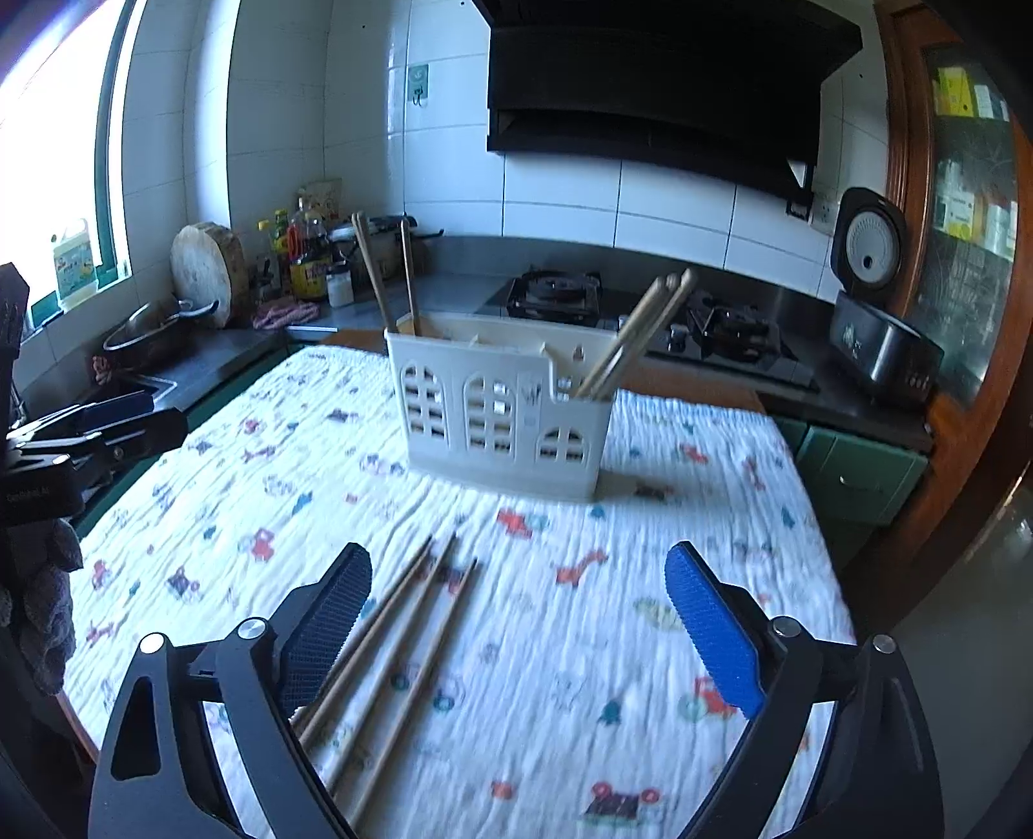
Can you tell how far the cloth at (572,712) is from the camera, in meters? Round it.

Roughly 0.20 m.

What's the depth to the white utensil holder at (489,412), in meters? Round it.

0.32 m, roughly.

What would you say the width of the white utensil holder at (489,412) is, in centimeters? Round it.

Around 18 cm across.

